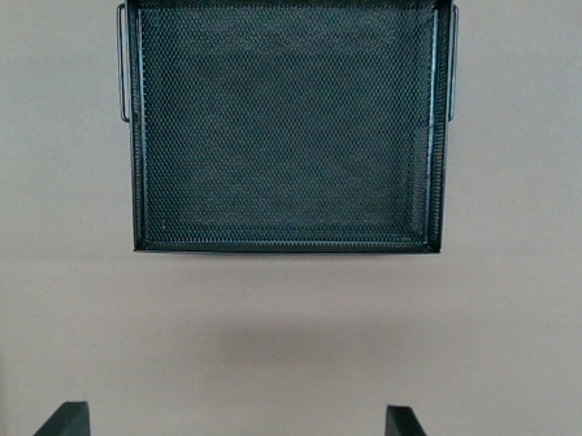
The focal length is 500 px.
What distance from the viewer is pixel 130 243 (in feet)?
1.800

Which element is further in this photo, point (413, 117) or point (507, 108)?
point (507, 108)

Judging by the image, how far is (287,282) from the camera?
559 millimetres

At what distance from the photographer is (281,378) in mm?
571

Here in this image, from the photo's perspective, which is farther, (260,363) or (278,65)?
(260,363)

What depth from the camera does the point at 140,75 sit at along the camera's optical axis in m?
0.405

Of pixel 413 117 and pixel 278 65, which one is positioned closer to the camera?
pixel 413 117

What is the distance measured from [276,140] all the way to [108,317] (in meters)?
0.272

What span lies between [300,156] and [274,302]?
16.5cm

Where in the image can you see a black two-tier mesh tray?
(285, 121)

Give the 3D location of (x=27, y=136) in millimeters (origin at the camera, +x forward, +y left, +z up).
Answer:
(532, 283, 87)

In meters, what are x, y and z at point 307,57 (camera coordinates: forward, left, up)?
(0.529, -0.016, 0.167)

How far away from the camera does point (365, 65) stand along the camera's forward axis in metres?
0.535

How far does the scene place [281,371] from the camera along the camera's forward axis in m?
0.570

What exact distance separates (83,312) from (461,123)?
0.466m

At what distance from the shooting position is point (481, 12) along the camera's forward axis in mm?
535

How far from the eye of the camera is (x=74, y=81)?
0.528 metres

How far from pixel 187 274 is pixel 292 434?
0.224 m
